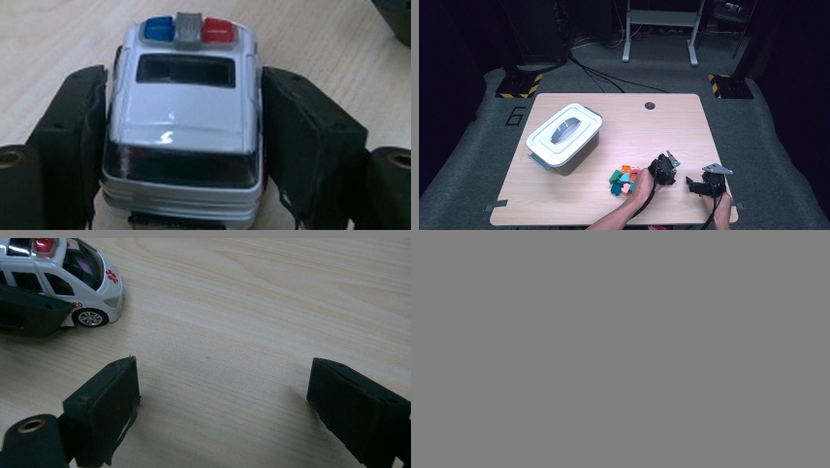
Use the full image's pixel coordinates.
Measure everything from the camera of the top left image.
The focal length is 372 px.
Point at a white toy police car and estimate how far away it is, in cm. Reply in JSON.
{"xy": [186, 121], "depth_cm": 7.3}
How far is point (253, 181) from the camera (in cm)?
7.5
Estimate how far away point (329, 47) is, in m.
0.125
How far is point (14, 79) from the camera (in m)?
0.134
